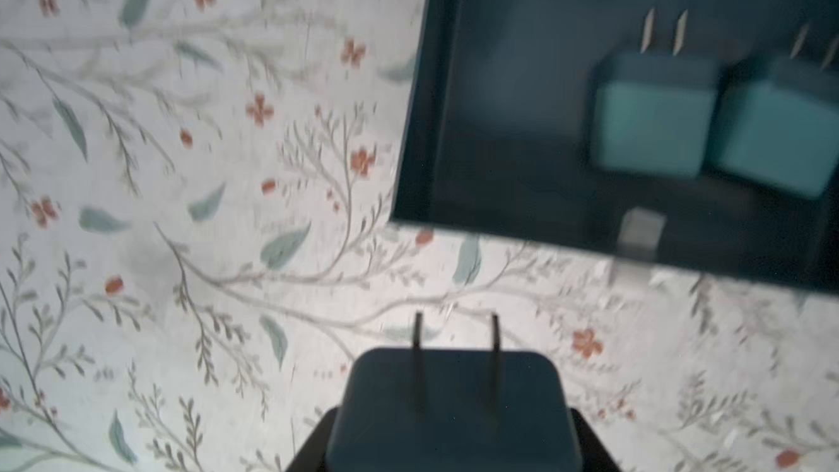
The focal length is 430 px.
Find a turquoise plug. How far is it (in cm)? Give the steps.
Pixel: (654, 96)
Endpoints: (596, 87), (715, 97)
Apparent size = √((715 - 596)² + (97 - 87)²) = 119 px
Real size ≈ 4.5 cm
Distance from the camera = focal length × real size / apparent size = 430 × 4.5 / 119 = 16.3 cm
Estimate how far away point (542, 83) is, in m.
0.199
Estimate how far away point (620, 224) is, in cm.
19.8
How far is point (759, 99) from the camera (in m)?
0.166
